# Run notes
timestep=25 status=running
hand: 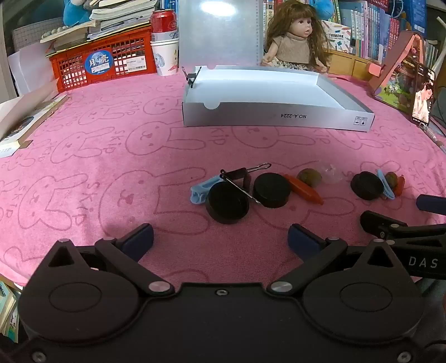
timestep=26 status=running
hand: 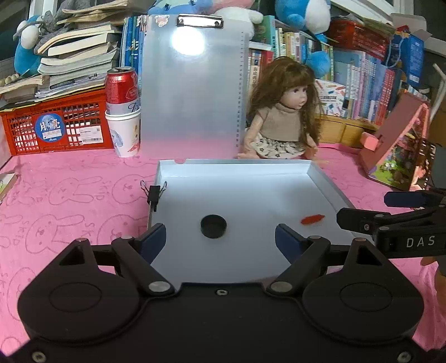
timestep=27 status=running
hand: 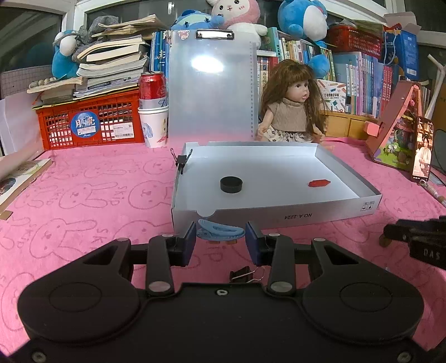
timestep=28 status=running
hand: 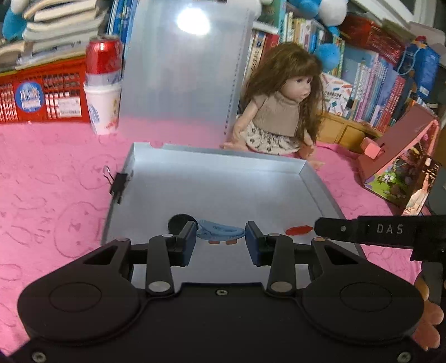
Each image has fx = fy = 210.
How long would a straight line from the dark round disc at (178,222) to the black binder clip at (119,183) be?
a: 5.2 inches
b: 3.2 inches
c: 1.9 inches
b
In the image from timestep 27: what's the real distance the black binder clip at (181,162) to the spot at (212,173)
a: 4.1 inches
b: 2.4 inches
b
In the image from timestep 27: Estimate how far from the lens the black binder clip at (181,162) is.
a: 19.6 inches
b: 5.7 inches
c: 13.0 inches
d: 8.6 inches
c
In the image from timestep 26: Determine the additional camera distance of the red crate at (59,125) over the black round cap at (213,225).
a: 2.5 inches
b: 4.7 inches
b
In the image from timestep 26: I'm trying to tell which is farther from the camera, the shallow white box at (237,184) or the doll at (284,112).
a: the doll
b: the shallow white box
a
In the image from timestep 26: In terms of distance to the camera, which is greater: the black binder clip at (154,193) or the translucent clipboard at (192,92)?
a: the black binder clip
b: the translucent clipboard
b
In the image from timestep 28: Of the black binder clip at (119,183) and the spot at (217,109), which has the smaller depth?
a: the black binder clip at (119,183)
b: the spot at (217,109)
a
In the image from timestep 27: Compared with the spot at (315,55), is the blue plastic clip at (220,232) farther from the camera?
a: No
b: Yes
a
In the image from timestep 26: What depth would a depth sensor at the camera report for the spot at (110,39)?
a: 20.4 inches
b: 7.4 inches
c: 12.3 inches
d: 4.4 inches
c
